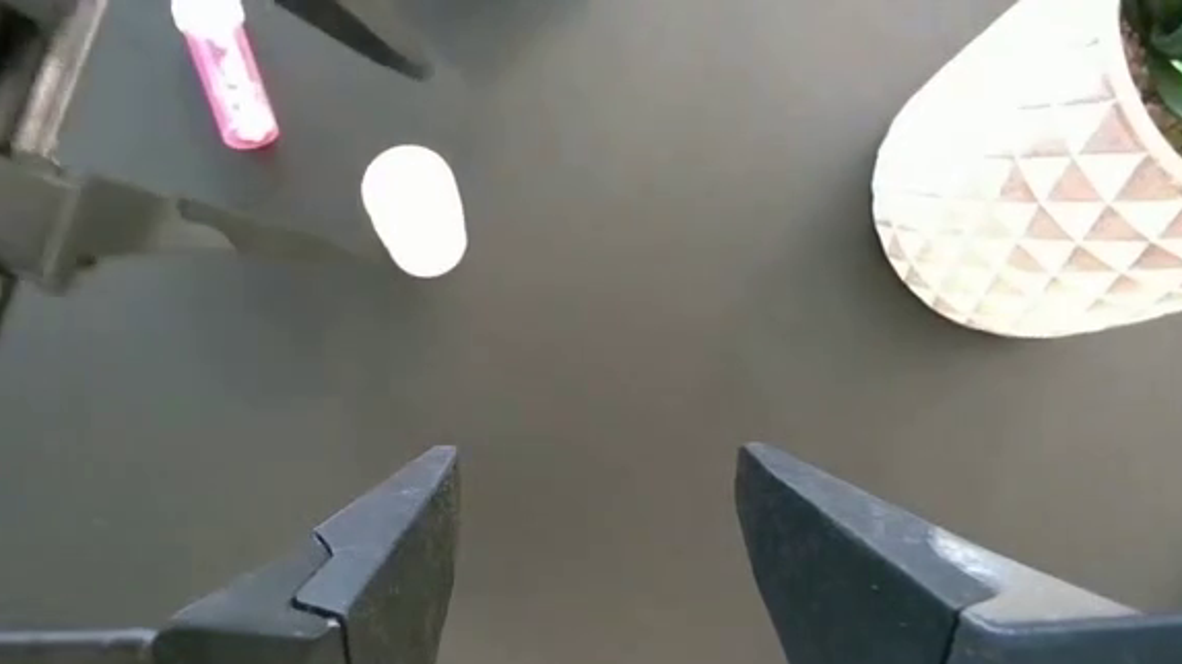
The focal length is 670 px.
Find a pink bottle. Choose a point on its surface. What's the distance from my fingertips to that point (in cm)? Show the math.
Where the fingertips would meet: pixel (619, 486), depth ≈ 10.9 cm
Pink bottle: pixel (225, 85), depth ≈ 27.9 cm
Ahead = object depth − fingertip depth = 27.9 − 10.9 = 17.0 cm
Right of the fingertips ≈ -14.8 cm
Down from the fingertips ≈ -13.8 cm
Distance = √(ahead² + right² + down²) = √(17.0² + (-14.8)² + (-13.8)²) = 26.4 cm
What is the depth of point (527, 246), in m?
0.295
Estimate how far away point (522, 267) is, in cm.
29.4
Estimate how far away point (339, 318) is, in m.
0.286
